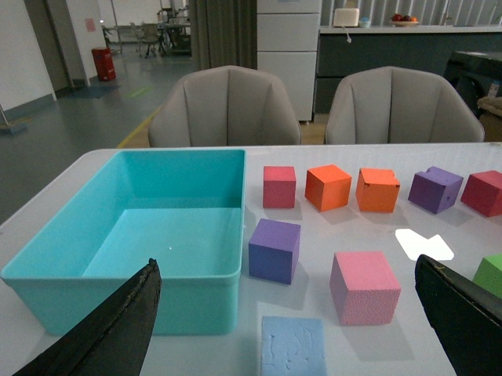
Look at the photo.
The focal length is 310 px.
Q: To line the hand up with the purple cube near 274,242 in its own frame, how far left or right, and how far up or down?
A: right by 0.9 inches / down by 7.4 inches
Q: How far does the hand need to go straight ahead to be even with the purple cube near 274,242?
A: 9.4 inches
